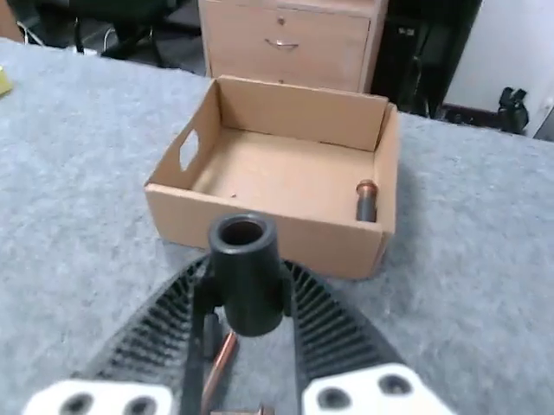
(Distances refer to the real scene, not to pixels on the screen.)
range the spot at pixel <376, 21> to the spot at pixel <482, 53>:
50 cm
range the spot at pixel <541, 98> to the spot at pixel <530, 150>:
112 cm
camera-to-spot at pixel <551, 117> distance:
122 cm
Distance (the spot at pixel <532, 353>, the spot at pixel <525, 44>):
130 cm
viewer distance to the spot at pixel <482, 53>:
130 cm
